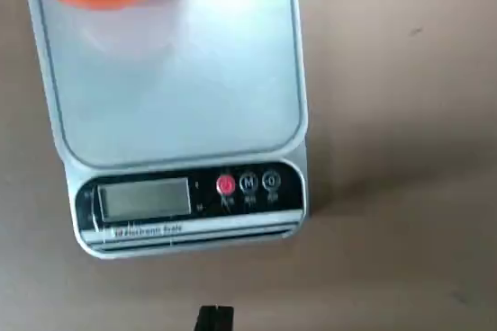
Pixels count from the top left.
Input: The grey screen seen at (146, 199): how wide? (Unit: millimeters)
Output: 24 mm
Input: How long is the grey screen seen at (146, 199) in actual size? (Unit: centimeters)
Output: 5.4 cm
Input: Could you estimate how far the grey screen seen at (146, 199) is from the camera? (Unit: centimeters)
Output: 21.7 cm
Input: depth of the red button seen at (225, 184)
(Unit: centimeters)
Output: 22.1 cm
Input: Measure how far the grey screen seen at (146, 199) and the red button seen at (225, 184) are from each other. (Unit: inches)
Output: 2.0 in
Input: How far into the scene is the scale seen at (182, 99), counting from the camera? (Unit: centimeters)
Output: 19.6 cm
